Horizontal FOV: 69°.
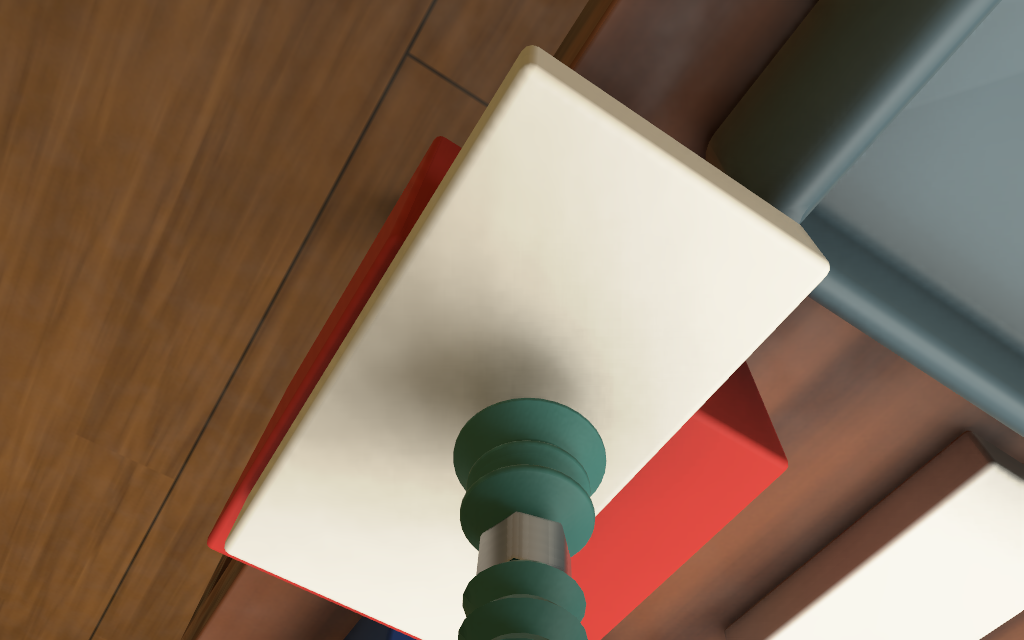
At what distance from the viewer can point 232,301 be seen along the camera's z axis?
1.13 meters

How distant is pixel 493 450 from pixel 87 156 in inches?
43.73

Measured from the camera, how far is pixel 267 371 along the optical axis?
1.19m

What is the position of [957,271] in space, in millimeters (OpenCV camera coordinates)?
(124, -13, 209)

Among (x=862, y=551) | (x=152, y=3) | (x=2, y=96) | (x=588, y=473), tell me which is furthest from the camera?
(x=2, y=96)

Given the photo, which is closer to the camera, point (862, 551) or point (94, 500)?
point (862, 551)

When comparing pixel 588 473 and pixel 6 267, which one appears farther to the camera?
pixel 6 267

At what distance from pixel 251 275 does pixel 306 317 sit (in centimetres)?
10.0

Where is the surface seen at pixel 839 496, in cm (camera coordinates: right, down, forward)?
(11.3, 6.1, 25.8)

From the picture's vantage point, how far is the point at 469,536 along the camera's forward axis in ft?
0.37

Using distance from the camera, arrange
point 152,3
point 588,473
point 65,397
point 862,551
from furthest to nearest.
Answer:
point 65,397 → point 152,3 → point 862,551 → point 588,473

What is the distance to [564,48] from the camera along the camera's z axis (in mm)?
221

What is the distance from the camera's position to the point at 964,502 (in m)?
0.23

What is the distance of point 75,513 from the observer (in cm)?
136.7

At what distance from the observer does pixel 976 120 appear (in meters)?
0.19

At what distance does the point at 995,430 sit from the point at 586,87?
0.20 metres

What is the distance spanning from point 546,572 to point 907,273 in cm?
16.0

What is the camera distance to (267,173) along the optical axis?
1.03 meters

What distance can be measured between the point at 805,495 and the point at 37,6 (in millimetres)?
1067

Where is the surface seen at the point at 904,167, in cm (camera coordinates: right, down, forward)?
(10.2, -4.0, 19.5)

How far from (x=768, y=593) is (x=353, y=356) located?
0.708ft

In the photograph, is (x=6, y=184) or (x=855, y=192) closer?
(x=855, y=192)

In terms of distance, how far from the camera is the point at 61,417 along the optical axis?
125.8cm
